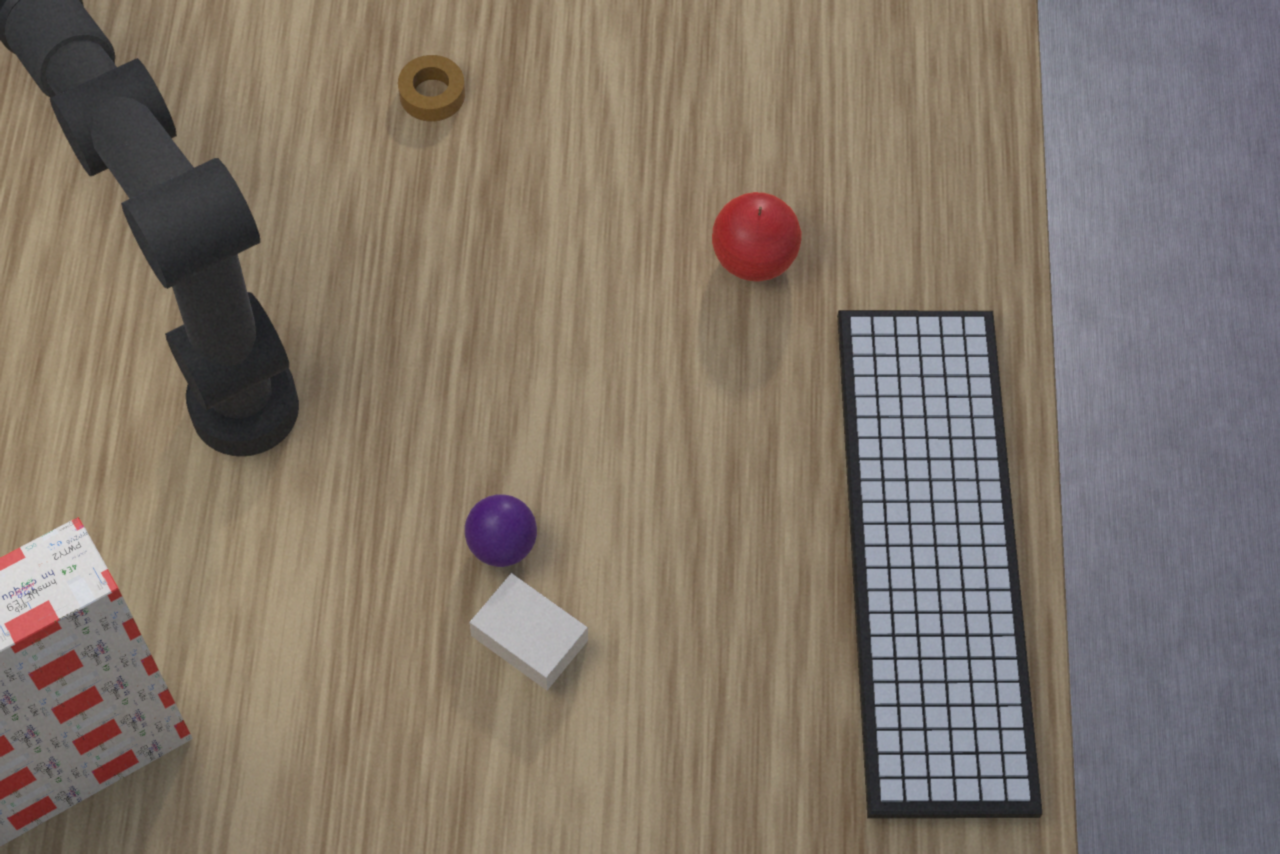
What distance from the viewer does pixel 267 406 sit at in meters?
1.722

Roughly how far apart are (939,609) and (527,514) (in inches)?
12.95

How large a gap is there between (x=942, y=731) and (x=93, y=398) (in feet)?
2.406

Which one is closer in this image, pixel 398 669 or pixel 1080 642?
pixel 398 669

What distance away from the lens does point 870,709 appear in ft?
5.377

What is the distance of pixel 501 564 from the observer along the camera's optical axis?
1.673 m

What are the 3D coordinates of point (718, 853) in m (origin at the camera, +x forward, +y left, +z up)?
(1.599, -0.058, -0.316)

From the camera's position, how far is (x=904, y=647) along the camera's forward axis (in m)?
1.659

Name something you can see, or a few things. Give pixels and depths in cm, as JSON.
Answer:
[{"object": "ball", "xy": [500, 530], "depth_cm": 165.6}, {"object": "block", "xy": [529, 631], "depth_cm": 164.6}]

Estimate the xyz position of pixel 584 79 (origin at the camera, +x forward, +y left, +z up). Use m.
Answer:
(1.918, 0.049, 0.309)

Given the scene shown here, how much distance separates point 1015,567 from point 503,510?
15.93 inches

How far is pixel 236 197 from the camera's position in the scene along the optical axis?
1474mm

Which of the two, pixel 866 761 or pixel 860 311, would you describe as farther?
pixel 860 311

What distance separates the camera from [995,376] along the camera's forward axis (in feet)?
5.818

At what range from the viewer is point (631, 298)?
5.958ft

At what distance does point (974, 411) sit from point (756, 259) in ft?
0.713

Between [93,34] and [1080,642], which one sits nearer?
[93,34]

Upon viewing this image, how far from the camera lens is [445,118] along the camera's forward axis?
1894 millimetres
